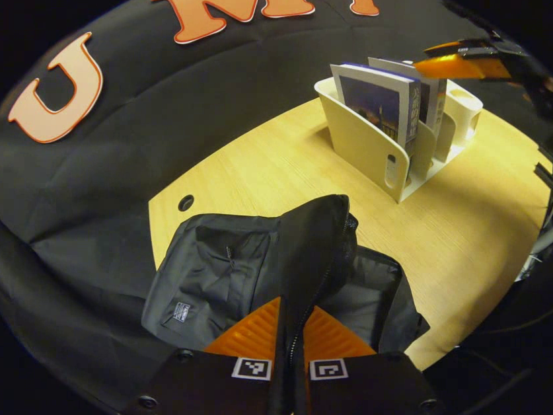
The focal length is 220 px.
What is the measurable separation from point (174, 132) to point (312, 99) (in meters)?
0.475

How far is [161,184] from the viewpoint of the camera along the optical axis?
25.74 inches

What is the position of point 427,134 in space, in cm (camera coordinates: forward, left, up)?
(28.8, -26.8, 15.5)

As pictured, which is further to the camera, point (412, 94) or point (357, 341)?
point (412, 94)

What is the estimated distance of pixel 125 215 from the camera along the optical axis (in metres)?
0.648

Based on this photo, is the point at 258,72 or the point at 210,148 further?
the point at 210,148

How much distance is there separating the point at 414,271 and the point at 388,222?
0.116 m

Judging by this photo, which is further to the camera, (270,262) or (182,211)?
(182,211)

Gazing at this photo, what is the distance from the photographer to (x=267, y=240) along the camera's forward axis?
1.139ft

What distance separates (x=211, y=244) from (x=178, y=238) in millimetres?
83

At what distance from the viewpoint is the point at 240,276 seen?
1.045 ft

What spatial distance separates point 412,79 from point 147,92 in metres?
0.551

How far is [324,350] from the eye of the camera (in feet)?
0.244

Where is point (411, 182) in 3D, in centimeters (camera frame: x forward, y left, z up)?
(37.6, -28.0, 6.3)

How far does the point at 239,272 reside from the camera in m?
0.322

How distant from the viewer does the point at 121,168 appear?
1.654 ft

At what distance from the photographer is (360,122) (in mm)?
305

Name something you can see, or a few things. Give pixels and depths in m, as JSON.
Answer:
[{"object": "table", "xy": [460, 228], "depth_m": 0.290}, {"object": "black schoolbag", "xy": [209, 268], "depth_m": 0.340}, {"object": "cream bookshelf", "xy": [368, 148], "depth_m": 0.346}]
